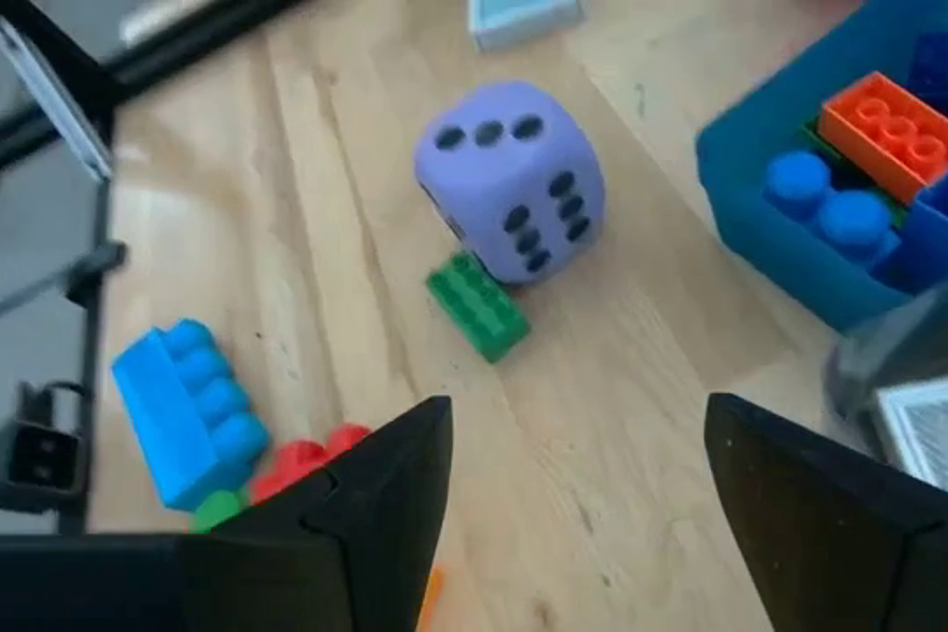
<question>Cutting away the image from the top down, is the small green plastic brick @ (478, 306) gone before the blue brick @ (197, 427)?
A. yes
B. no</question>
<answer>A</answer>
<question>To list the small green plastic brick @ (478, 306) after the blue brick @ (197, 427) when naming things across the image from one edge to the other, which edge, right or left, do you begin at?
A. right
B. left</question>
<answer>B</answer>
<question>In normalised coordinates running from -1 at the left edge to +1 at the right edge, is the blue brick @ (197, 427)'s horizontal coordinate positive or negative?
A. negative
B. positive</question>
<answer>A</answer>
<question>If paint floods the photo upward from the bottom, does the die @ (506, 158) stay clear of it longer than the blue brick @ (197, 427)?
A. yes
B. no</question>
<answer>A</answer>
